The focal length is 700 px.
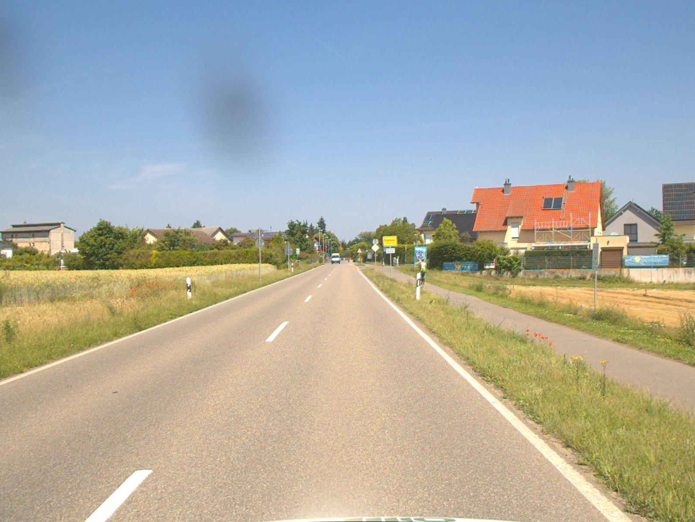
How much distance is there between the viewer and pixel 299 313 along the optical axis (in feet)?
62.0

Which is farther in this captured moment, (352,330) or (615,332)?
(615,332)

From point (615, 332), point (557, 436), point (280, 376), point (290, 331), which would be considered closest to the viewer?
point (557, 436)

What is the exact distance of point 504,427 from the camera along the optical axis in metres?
6.30

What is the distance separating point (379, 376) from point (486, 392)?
5.42ft

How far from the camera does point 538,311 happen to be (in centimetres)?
2426

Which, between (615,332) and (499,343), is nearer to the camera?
(499,343)

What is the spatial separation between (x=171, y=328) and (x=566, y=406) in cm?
1136

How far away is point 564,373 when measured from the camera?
8852 millimetres

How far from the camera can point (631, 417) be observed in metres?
6.09

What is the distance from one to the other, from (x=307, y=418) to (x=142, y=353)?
5.98 metres

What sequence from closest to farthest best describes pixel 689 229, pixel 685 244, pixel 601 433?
pixel 601 433 < pixel 685 244 < pixel 689 229

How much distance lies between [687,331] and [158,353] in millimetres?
11948

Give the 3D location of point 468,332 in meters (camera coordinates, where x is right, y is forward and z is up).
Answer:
(2.27, 13.11, -1.29)

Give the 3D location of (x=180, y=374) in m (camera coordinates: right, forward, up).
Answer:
(-2.19, 9.32, -1.43)

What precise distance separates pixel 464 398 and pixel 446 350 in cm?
394

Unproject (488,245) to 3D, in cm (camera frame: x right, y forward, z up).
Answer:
(1492, 7391, 161)

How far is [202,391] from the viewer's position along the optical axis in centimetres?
818

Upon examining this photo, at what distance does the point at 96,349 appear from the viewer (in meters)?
12.6

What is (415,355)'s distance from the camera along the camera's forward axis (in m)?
10.9

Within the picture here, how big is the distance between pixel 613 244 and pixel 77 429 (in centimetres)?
7660

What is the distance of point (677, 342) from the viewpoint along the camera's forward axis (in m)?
15.9

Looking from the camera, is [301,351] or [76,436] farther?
[301,351]
